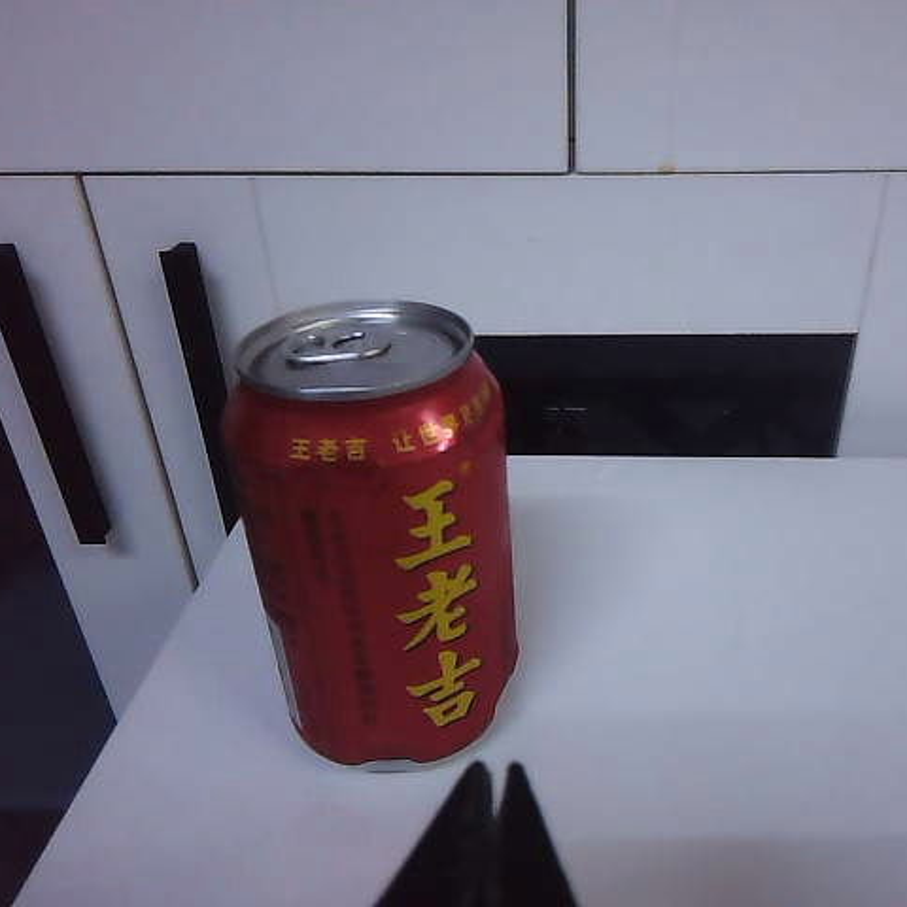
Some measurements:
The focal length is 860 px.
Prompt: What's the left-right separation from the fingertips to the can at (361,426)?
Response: It's 3.5 centimetres to the left.

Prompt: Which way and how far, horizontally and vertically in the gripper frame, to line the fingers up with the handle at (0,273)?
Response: Go 23.0 centimetres to the left and 4.1 centimetres down.

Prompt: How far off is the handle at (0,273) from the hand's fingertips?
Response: It measures 35.9 centimetres.

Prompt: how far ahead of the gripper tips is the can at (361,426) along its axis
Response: I'd say 9.1 centimetres.

